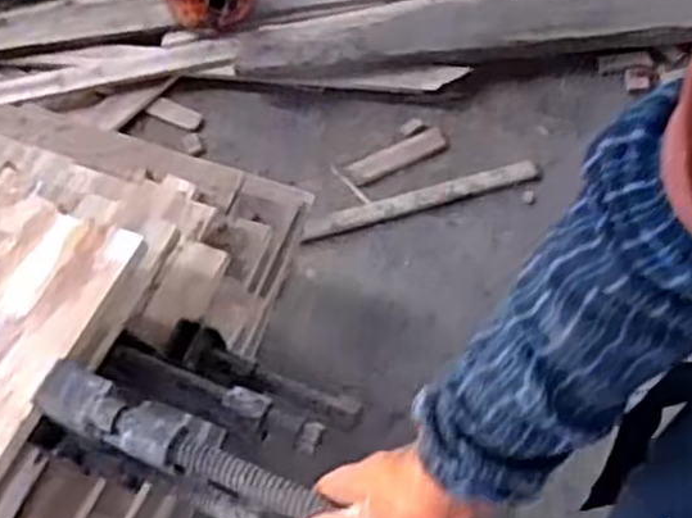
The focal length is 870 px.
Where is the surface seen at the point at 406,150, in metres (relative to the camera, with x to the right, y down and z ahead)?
(0.119, -0.214, 1.719)

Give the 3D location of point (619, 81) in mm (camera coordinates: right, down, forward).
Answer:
(550, -358, 1748)

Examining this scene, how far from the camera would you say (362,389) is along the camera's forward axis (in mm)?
1413

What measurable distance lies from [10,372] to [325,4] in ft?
4.371

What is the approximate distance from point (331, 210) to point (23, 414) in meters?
1.042

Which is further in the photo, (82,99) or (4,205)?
(82,99)

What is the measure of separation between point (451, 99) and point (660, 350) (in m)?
1.336

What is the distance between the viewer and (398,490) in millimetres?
561

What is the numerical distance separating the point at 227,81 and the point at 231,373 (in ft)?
3.472

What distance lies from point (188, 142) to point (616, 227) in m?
1.440

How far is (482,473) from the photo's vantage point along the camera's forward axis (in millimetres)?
509

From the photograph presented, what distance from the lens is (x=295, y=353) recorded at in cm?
142.4

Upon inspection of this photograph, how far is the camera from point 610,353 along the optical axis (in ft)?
1.511

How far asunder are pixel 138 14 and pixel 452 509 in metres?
1.543

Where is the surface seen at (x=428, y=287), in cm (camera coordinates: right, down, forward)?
(14.3, 5.0, 152.2)

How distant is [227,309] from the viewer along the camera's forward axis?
38.58 inches

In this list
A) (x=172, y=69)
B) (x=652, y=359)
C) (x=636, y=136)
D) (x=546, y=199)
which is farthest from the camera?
(x=172, y=69)

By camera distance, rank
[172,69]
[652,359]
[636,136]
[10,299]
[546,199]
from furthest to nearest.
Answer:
[172,69] → [546,199] → [10,299] → [652,359] → [636,136]

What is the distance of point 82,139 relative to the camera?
1271 mm

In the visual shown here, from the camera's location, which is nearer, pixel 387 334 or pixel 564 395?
pixel 564 395

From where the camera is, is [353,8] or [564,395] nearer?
[564,395]

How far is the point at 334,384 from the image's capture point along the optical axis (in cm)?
142.5

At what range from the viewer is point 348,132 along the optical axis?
1752 millimetres
